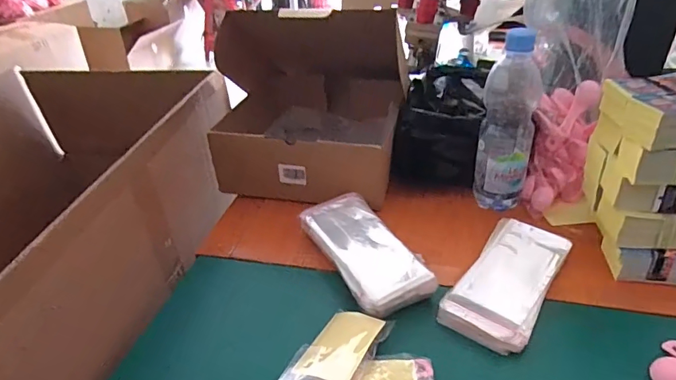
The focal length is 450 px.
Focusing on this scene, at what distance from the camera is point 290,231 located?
2.033 feet

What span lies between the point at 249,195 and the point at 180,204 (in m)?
0.106

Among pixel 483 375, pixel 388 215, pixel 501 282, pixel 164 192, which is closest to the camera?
pixel 483 375

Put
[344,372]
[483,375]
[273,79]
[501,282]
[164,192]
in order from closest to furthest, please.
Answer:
1. [344,372]
2. [483,375]
3. [501,282]
4. [164,192]
5. [273,79]

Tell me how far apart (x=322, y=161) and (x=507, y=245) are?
261mm

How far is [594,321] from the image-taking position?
0.473 meters

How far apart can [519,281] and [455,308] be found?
84 millimetres

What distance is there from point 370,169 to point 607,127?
0.294 metres

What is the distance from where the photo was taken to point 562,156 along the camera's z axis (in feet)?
2.102

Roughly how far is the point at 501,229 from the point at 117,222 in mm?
448

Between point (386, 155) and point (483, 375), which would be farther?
point (386, 155)

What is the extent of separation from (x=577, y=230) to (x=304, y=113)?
1.578 feet

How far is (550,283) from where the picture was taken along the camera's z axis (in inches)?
19.52

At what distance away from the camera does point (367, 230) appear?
550mm

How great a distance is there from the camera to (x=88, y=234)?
1.422 feet

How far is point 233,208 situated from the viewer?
673 millimetres

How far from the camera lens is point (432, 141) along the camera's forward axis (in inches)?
26.61

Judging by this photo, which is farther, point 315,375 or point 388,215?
point 388,215

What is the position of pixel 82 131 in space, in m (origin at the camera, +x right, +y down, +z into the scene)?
(-0.483, -0.110, 0.855)

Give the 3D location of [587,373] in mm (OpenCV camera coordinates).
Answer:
(239, 175, 427)

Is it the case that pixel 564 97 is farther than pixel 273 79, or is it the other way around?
pixel 273 79

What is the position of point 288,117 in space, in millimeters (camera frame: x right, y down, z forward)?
(-90, -131, 816)

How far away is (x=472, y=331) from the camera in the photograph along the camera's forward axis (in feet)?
1.485
